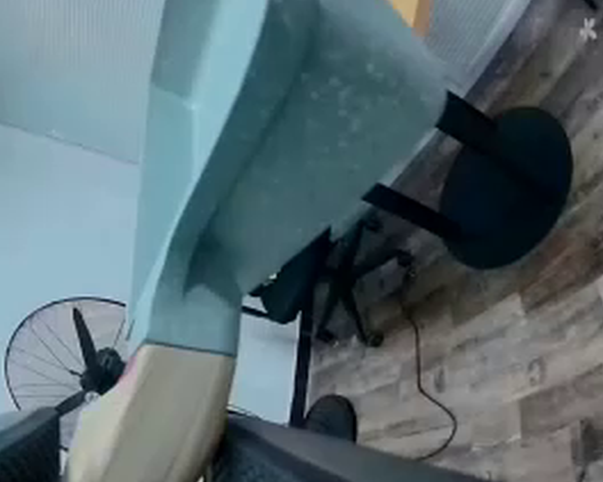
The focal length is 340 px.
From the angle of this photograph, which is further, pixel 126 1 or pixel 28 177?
pixel 28 177

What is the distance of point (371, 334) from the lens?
1.364 metres

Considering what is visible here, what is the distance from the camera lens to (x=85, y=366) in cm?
107.8

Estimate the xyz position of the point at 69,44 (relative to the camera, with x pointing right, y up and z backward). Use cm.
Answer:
(-99.5, 95.9, -122.1)

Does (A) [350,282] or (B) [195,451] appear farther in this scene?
(A) [350,282]

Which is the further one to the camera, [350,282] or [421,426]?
[350,282]

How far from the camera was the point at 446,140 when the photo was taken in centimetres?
141.4

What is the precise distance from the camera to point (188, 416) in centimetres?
7.6

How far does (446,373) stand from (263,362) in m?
0.852

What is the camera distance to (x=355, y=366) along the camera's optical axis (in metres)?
1.423

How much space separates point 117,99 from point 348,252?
1.300 meters

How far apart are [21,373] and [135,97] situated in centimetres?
138.2

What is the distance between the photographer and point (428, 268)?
1.282 metres

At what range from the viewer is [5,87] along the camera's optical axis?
1357 millimetres

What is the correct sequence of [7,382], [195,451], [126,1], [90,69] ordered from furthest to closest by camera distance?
1. [90,69]
2. [126,1]
3. [7,382]
4. [195,451]

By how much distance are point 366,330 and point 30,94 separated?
6.749ft

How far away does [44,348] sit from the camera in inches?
40.23

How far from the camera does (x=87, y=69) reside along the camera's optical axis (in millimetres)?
1328

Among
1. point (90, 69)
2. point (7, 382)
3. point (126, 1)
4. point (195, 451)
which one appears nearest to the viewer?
point (195, 451)

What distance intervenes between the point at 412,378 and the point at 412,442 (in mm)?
198

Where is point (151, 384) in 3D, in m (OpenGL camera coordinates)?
(-0.033, -0.035, -0.073)

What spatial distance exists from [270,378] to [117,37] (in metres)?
1.726

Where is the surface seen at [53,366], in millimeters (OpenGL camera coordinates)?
(-902, -517, -1048)
